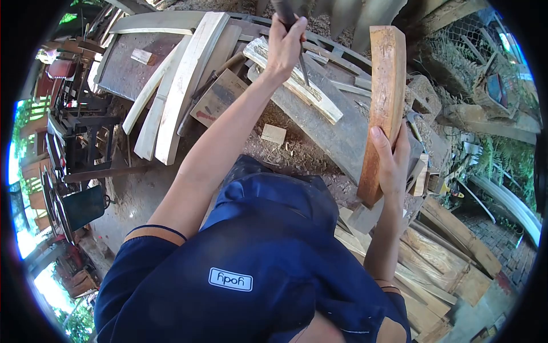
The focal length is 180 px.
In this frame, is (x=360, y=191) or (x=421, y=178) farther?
(x=421, y=178)

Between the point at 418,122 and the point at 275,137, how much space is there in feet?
1.905

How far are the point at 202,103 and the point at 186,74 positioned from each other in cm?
13.0

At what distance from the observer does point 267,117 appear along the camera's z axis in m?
0.570

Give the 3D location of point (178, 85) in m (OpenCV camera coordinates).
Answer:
(-0.358, -0.311, 0.492)

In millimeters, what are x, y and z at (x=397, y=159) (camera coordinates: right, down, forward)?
(172, -19, 214)

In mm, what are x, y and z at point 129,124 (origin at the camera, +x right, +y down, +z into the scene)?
(-701, -226, 570)

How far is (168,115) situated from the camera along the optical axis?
53.4 cm

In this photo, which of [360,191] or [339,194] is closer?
[360,191]

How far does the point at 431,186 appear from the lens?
547 mm

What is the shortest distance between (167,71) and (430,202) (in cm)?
162.5

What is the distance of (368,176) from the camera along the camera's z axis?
0.872 ft

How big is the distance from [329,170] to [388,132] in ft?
1.326

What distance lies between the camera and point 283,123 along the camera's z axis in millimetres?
577

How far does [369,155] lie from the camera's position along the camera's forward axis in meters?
0.251

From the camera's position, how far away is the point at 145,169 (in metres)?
1.278

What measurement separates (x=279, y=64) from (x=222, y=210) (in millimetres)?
262

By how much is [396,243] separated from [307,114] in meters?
0.365

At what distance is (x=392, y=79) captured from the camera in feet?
0.549

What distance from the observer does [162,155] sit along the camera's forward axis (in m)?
0.580
